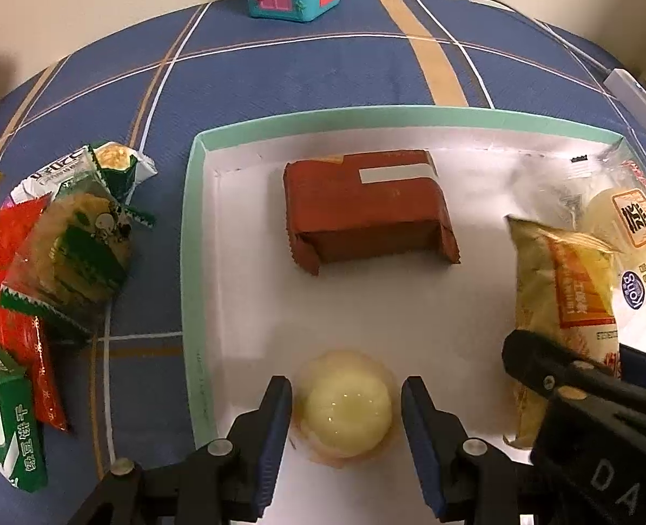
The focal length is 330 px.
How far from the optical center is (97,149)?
0.507 ft

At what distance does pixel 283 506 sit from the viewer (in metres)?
0.106

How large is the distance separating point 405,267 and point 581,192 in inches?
5.65

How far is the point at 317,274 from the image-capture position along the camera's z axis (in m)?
0.137

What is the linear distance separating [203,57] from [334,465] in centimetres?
28.9

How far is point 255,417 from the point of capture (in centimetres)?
8.8

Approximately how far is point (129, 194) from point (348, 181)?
127mm

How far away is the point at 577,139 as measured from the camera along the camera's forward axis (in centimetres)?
16.9

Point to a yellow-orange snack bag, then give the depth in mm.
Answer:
(567, 297), 96 mm

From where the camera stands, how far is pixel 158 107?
0.196 m

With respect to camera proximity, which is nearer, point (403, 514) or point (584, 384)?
point (584, 384)

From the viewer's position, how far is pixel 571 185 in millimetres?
170

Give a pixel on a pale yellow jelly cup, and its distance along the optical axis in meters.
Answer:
(345, 405), 0.088 meters

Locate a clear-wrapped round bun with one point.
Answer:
(632,221)

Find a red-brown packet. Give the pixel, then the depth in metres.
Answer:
[367,207], 0.129 metres

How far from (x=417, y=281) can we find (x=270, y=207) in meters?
0.077

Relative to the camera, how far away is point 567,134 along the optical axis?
166 mm

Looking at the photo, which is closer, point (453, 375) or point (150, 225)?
point (453, 375)

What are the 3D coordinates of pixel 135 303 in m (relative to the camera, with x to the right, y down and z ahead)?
(-0.091, 0.018, 0.143)

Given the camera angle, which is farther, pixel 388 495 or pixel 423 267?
pixel 423 267

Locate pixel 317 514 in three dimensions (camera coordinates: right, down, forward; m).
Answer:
(-0.004, 0.099, 0.104)
